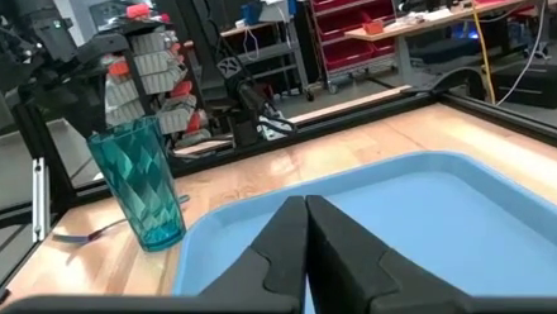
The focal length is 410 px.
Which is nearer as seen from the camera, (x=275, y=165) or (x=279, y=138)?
(x=275, y=165)

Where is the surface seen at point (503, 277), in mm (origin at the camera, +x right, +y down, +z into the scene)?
(174, 93, 325)

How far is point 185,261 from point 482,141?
41.8cm

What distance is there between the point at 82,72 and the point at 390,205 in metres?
0.387

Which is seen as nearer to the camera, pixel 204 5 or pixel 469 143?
pixel 469 143

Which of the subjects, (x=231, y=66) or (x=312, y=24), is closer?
(x=231, y=66)

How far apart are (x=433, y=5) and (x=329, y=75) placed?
1340mm

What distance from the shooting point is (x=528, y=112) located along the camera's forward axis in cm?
267.6

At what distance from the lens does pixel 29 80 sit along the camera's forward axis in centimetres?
46.5

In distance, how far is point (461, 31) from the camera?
318.7 centimetres

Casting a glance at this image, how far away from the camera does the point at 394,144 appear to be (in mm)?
630

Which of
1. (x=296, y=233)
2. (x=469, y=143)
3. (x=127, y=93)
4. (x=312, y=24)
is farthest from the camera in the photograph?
(x=312, y=24)

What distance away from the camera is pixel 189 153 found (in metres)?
0.800

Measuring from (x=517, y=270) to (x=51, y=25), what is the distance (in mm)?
528

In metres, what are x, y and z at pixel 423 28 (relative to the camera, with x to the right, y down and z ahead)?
(0.801, -0.712, 2.261)

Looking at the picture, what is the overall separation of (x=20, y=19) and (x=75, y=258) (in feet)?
1.019

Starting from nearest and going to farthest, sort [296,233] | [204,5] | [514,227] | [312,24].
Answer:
1. [296,233]
2. [514,227]
3. [204,5]
4. [312,24]

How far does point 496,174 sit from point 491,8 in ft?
7.196

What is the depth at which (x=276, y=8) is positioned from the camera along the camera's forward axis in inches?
138.70

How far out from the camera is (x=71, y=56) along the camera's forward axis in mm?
459

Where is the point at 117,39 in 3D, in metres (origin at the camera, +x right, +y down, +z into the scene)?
(-0.189, -0.137, 0.465)

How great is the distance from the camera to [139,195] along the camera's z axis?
0.479 m

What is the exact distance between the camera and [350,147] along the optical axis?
2.188 ft
